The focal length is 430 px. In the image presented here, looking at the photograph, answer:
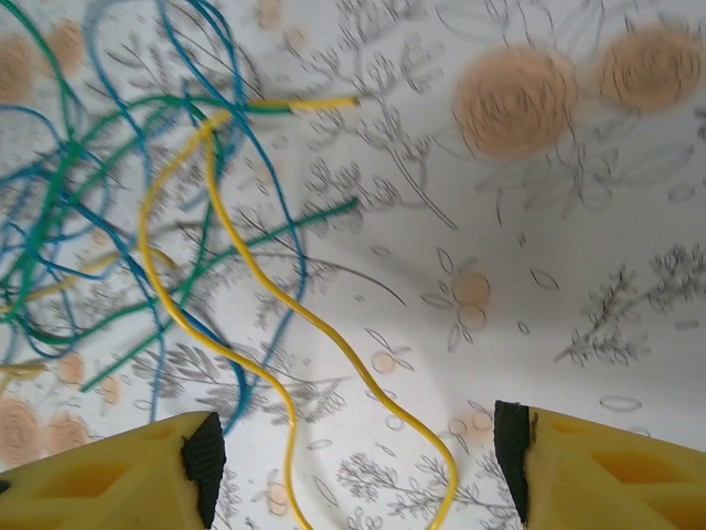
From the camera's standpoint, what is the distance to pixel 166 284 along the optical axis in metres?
0.195

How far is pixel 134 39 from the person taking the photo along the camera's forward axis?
0.201 meters

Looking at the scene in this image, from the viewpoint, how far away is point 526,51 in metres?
0.145

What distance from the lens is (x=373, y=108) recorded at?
163 mm

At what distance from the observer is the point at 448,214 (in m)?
0.154

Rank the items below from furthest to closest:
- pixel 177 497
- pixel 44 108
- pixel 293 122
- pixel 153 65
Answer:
1. pixel 44 108
2. pixel 153 65
3. pixel 293 122
4. pixel 177 497

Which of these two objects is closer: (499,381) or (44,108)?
(499,381)

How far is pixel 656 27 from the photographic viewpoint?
13.3 centimetres

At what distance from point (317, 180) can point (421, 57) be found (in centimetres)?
6.0

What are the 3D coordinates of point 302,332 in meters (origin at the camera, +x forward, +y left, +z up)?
(0.173, 0.021, -0.027)

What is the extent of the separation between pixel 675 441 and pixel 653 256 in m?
0.057

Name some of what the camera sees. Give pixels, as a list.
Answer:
- yellow cable (361, 368)

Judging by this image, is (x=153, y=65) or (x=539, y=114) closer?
(x=539, y=114)

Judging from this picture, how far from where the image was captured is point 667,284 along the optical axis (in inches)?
5.20

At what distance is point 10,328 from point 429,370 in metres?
0.226

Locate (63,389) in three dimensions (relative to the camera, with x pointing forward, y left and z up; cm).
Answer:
(21.8, 15.0, -6.4)

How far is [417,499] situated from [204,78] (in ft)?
0.633

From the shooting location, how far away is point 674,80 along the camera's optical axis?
131 mm
